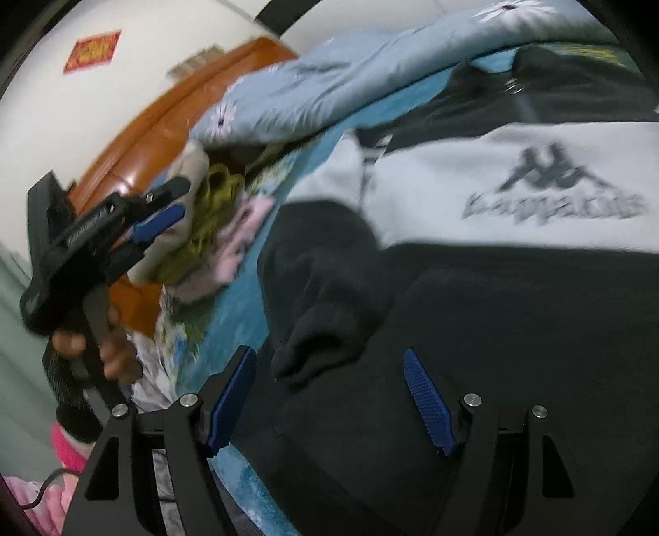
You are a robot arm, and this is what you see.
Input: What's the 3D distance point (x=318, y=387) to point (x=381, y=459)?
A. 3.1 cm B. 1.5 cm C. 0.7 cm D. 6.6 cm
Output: D. 6.6 cm
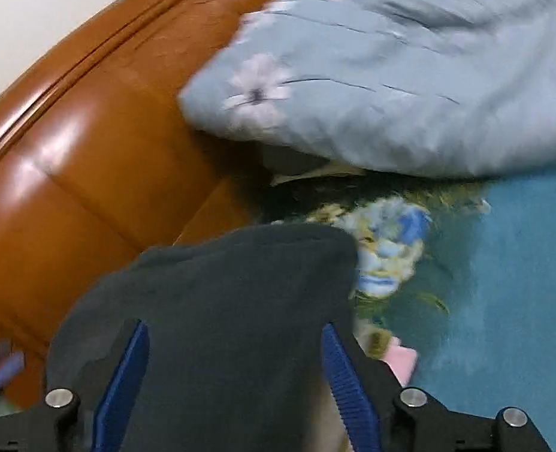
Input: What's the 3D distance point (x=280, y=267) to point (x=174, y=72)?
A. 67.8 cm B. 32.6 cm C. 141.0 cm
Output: A. 67.8 cm
